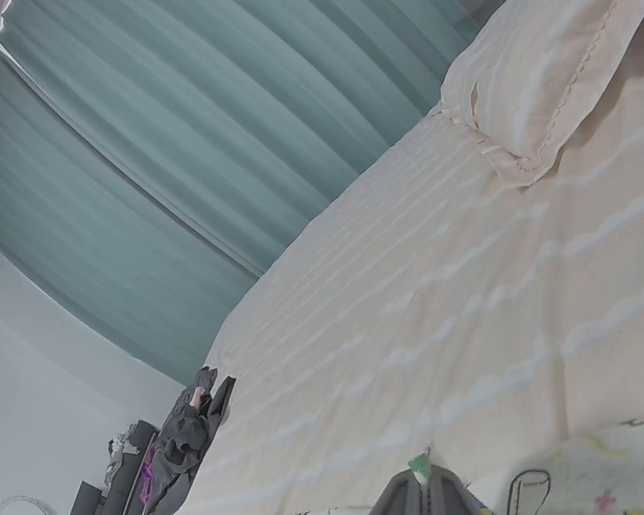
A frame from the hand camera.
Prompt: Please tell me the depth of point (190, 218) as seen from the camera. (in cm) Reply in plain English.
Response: About 182.8 centimetres.

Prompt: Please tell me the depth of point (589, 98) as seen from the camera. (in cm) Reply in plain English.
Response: About 24.8 centimetres.

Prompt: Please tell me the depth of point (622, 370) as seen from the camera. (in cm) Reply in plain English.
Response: About 10.8 centimetres.

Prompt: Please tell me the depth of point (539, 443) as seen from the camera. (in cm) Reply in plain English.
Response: About 12.2 centimetres.

